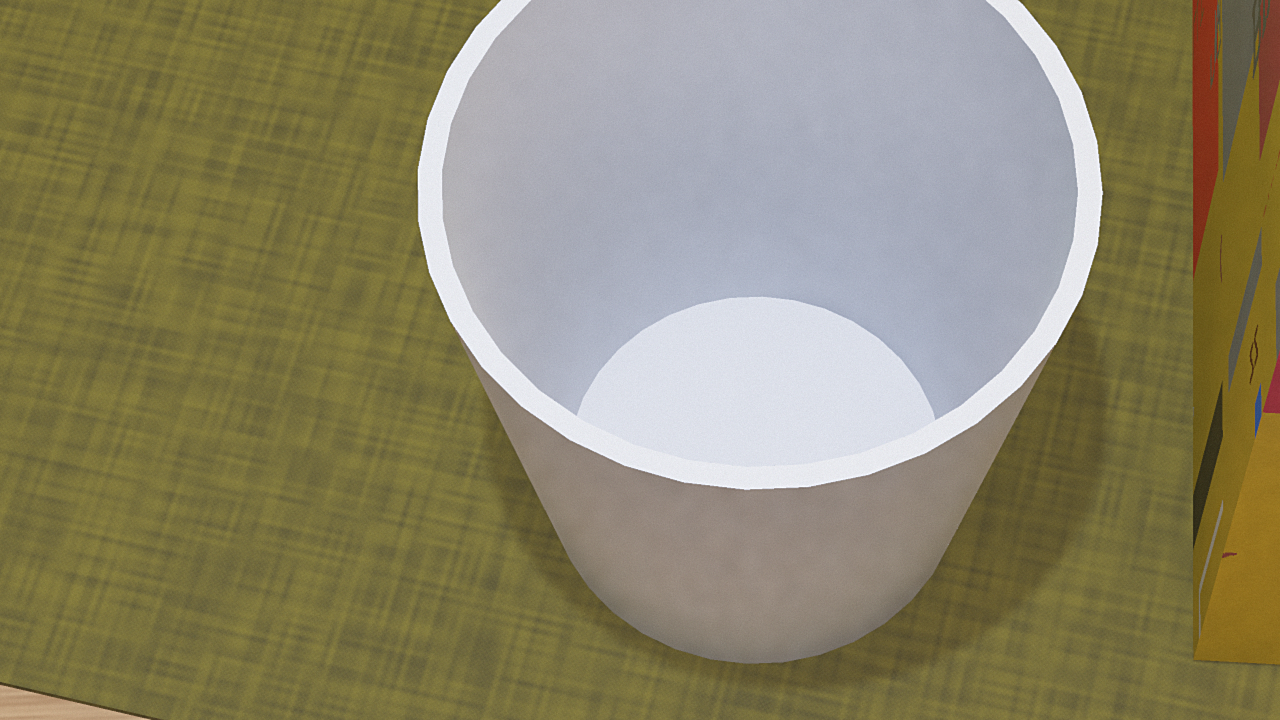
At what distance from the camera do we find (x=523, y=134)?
492 mm

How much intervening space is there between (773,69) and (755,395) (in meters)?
0.06

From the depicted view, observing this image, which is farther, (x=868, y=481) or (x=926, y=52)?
(x=926, y=52)

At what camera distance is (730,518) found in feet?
1.50

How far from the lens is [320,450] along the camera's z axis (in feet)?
1.77

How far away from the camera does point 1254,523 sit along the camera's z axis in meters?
0.48

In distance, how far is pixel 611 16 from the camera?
19.29 inches

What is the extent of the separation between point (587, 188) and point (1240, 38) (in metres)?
0.09

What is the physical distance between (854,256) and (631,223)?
3.3cm

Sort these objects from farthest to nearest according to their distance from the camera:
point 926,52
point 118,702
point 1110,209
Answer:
1. point 1110,209
2. point 118,702
3. point 926,52

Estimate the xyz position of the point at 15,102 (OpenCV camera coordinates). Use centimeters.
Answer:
(-9.6, -4.0, 57.0)

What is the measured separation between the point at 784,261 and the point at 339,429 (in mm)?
69

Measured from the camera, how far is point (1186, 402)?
1.776 feet

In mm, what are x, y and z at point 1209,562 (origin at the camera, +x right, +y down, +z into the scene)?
(78, 28, 506)

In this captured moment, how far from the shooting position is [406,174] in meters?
0.56

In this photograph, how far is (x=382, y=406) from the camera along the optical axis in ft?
1.78

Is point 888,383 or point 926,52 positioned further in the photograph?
point 888,383
